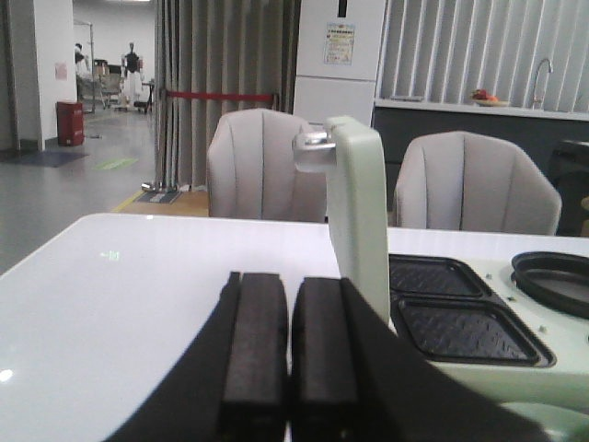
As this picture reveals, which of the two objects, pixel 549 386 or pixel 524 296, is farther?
pixel 524 296

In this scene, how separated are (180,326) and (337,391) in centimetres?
47.8

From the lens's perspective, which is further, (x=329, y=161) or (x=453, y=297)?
(x=453, y=297)

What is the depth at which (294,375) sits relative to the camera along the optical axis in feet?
0.274

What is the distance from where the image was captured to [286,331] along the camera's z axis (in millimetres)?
93

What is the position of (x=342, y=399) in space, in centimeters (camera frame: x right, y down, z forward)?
(0.8, 3.3, 7.6)

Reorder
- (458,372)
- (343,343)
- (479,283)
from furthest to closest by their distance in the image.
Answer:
(479,283), (458,372), (343,343)

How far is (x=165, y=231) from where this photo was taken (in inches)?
32.44

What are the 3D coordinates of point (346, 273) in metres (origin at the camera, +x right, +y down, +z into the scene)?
(0.044, 0.063, 0.390)

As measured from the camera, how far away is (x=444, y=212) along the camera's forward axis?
1.406 metres

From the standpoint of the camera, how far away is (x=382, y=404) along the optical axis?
0.067 metres

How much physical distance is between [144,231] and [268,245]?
0.226m

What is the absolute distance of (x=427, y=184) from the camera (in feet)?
4.551

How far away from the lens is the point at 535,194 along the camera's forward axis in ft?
4.341

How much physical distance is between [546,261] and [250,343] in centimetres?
62.3

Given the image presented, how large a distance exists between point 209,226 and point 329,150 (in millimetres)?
518

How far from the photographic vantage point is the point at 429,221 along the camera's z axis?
4.581 ft

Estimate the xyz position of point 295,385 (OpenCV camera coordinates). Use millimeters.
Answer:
(0, 33, 81)

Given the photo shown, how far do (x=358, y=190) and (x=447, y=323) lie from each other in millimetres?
199

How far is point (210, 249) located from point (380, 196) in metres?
0.467

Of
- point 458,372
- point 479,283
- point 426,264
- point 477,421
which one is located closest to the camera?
point 477,421

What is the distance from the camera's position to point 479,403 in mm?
67

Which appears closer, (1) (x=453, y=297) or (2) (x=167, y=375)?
(2) (x=167, y=375)
